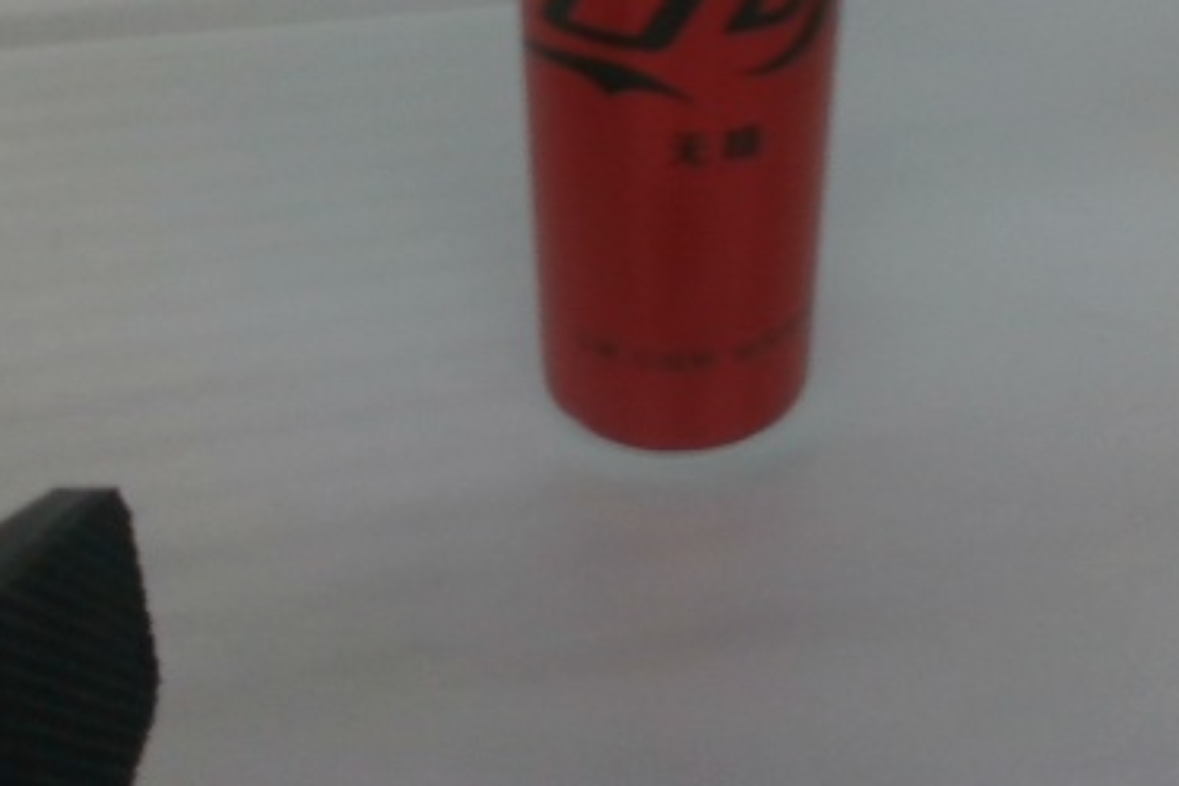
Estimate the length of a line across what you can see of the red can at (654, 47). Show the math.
True span ≈ 5.1 cm
Opposite edges: (524, 47), (831, 47)
Span in the image = 831 - 524 = 307 px
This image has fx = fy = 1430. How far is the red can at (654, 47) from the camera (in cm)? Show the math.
Depth = focal length · true span / span in the image = 1430 · 5.1 / 307 = 23.8 cm
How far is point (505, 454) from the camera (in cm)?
29.7
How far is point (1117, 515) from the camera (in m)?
0.282
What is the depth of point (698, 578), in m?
0.273
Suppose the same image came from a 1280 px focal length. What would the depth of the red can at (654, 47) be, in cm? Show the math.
Depth = focal length · true span / span in the image = 1280 · 5.1 / 307 = 21.3 cm
